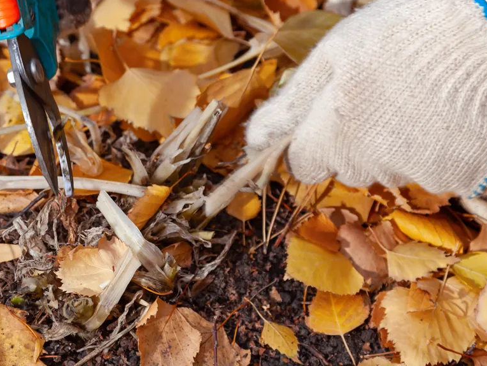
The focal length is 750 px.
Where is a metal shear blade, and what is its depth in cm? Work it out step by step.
Position in the image: (41, 113)
Edge pixels: (18, 36), (68, 197)
Span in pixels = √((68 − 18)² + (197 − 36)²) = 169 px
Actual span ≈ 9.3 cm
Distance = focal length × actual span ÷ span in pixels = 750 × 9.3 ÷ 169 = 41.3 cm
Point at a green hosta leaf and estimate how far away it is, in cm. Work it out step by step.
Position in the image: (304, 32)
Edge pixels: (282, 48), (333, 13)
Span in pixels = √((333 − 282)² + (48 − 13)²) = 62 px
Actual span ≈ 4.5 cm
Distance = focal length × actual span ÷ span in pixels = 750 × 4.5 ÷ 62 = 54.4 cm
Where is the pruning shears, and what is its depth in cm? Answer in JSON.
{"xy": [27, 38], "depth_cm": 41.7}
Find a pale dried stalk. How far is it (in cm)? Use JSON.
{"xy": [35, 185], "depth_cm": 47.6}
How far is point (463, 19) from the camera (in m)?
0.42
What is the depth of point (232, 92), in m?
0.52
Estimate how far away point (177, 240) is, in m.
0.47
